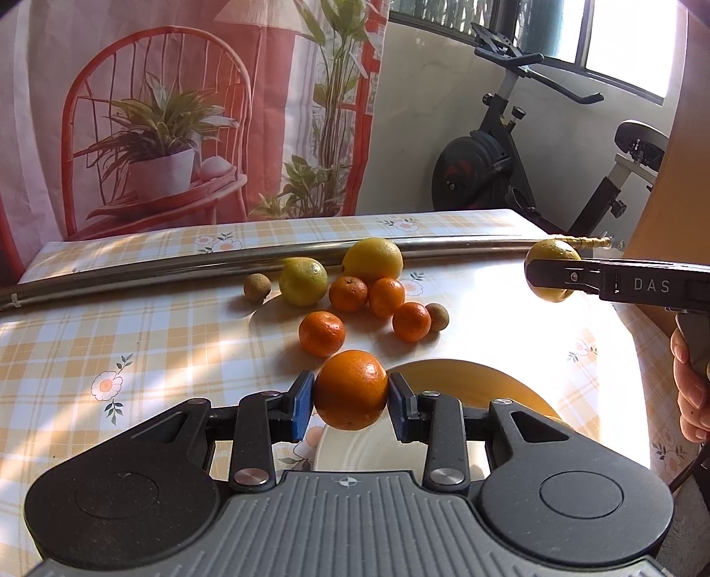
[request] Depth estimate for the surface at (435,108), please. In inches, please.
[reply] About 52.8 inches.
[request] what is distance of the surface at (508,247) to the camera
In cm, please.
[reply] About 46.2 centimeters.
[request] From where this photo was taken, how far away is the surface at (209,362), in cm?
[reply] About 25.4 centimeters.
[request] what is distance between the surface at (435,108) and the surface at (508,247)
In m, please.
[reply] About 1.213 meters.
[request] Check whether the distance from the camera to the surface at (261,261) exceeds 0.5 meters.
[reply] Nope.
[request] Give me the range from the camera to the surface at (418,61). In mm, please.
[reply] About 1180 millimeters.
